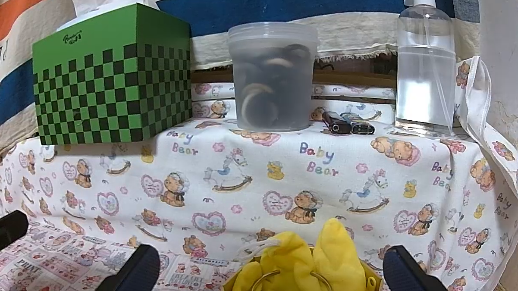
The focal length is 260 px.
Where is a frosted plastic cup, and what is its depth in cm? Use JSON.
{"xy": [273, 55], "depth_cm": 22.6}
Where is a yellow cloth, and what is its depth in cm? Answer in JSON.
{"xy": [333, 257], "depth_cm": 21.5}
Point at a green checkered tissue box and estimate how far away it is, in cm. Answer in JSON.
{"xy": [112, 76], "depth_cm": 20.4}
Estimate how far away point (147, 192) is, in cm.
26.3
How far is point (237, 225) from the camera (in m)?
0.265
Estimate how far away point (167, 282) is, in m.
0.239
